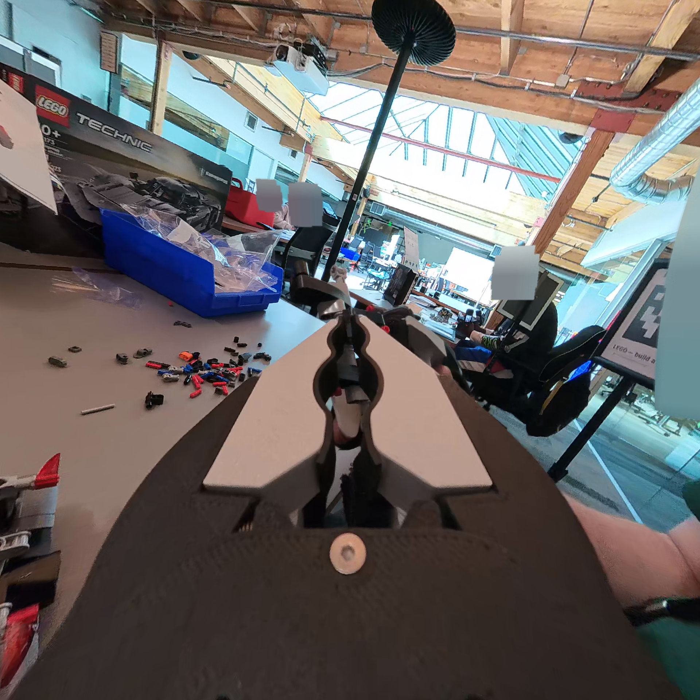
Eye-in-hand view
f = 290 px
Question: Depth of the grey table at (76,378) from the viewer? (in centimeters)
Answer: It's 29.1cm away.

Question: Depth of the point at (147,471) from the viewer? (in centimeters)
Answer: It's 23.3cm away.

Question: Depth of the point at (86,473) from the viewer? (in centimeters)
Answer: It's 21.4cm away.

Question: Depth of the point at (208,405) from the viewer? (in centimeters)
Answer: It's 32.7cm away.

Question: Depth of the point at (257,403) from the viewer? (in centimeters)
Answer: It's 8.4cm away.

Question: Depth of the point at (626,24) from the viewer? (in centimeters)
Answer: It's 257.7cm away.

